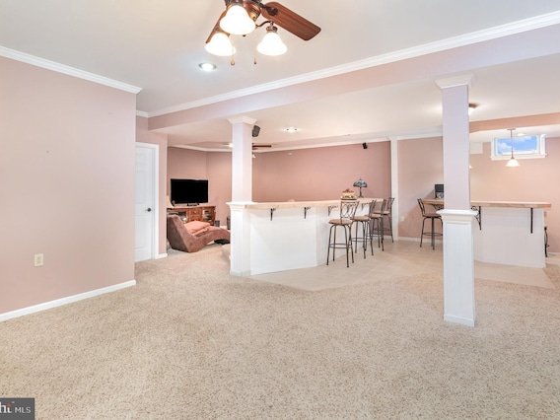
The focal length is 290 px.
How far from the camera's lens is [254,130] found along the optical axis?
15.1 feet

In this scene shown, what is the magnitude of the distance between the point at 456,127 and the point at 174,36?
2.56 metres

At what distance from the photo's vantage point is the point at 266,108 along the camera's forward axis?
3583 mm

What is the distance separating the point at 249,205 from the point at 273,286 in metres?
1.08

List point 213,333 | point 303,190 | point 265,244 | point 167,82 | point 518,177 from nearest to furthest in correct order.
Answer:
point 213,333, point 167,82, point 265,244, point 518,177, point 303,190

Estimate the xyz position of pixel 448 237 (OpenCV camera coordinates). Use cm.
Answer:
(150, 24, 257)

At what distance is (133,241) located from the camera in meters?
3.65

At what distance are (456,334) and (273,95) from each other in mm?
3044

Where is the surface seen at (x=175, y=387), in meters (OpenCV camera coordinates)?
(-0.61, 1.03, 1.67)

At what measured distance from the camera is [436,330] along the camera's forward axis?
235 centimetres

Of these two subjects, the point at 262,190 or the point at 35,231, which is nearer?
the point at 35,231

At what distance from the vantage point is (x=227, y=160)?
8.26 m

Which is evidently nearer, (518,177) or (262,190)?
(518,177)

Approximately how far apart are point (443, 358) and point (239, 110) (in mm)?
3361

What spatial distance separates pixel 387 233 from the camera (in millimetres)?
6891

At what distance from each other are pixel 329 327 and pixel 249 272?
1797 mm

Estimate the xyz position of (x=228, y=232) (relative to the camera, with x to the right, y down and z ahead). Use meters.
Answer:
(-1.12, 0.48, 6.21)

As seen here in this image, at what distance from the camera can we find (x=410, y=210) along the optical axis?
21.4 ft

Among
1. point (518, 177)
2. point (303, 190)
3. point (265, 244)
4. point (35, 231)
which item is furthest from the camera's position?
point (303, 190)

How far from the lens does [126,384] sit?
1.71 meters

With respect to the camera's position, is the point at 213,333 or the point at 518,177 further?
the point at 518,177

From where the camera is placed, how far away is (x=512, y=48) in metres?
2.30

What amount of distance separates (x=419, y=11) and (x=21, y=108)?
141 inches
